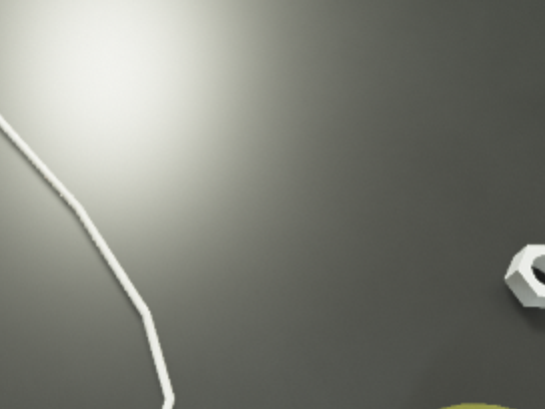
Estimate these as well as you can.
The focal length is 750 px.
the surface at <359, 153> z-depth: 29.7 cm
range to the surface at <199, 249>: 26.4 cm
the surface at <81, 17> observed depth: 30.3 cm
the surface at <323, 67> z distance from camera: 31.4 cm
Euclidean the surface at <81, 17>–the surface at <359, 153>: 12.5 cm
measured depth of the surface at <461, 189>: 29.8 cm
